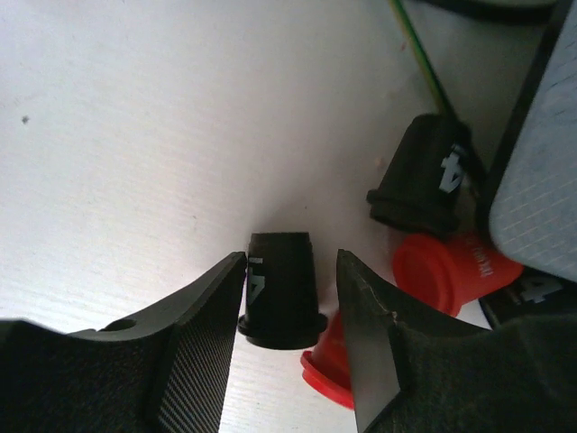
If the gripper is at the image centre, which way, right or left, must it move in the image to get away from the red capsule at column 451, row 269? Answer: left
Does moving the red capsule at column 451, row 269 leftward, as the camera sees it, eat into the gap between it and the black capsule at column 280, row 293? Answer: yes
